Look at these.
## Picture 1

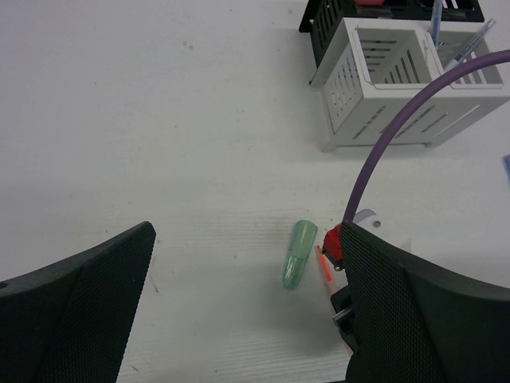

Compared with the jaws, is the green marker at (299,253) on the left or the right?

Right

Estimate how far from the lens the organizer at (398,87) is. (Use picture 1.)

About 12.7in

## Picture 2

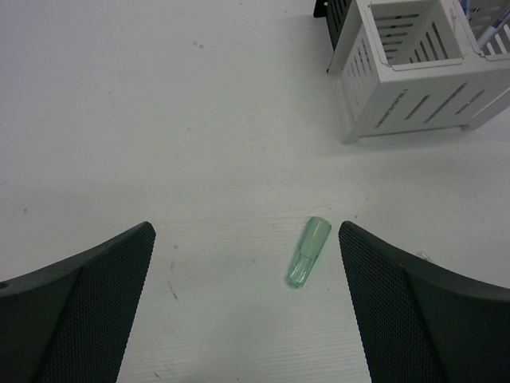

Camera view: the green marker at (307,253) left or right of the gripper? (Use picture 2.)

Right

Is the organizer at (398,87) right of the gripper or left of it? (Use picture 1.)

Right

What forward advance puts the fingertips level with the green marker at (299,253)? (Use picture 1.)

About 4.6in

